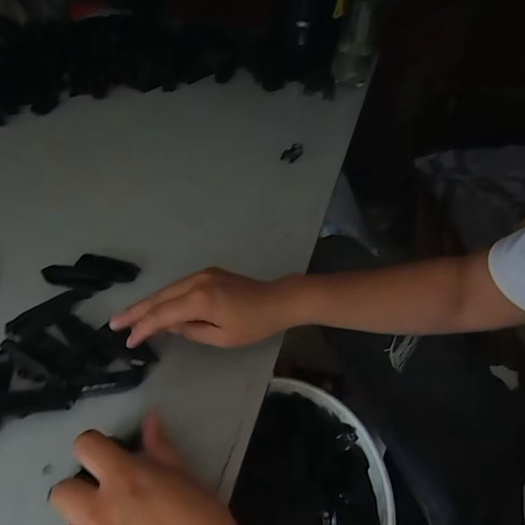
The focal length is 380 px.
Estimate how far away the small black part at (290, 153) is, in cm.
59.1
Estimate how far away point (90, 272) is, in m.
0.393
